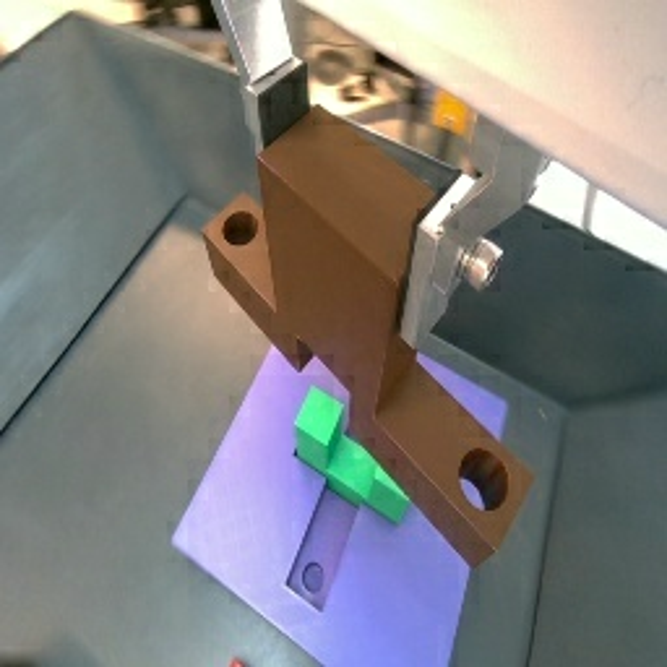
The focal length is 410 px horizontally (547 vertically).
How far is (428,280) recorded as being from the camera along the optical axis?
11.3cm

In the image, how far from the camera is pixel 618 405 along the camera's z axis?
0.412m

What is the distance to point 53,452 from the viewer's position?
42.2 centimetres

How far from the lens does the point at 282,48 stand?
0.138 meters

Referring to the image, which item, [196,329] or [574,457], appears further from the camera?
[196,329]

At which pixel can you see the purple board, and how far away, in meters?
[261,496], 0.355 meters

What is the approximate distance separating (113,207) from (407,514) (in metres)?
0.440

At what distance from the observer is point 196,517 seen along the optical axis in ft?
1.136

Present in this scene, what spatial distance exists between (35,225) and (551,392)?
1.947 feet

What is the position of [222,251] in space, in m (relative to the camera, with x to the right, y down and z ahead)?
(-0.056, -0.033, 0.219)

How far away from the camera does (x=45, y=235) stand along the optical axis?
1.490ft

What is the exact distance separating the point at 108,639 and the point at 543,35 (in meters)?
0.440

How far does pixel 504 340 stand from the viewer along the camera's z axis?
45.3cm

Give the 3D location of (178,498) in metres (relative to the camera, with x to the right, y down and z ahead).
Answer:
(-0.148, 0.125, 0.405)

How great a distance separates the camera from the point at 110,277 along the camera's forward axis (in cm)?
50.1

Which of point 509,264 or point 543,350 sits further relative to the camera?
point 543,350

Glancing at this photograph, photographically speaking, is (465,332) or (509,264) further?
(465,332)

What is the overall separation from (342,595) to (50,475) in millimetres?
311
